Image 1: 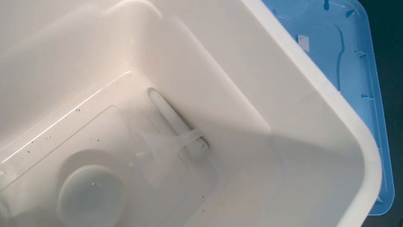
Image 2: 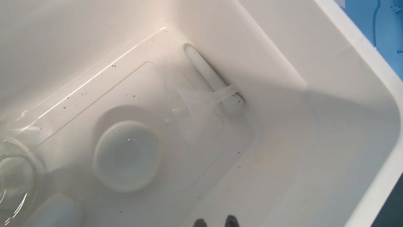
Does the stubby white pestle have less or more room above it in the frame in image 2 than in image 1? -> less
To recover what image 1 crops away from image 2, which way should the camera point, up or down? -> down
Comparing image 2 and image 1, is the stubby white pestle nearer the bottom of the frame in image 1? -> yes
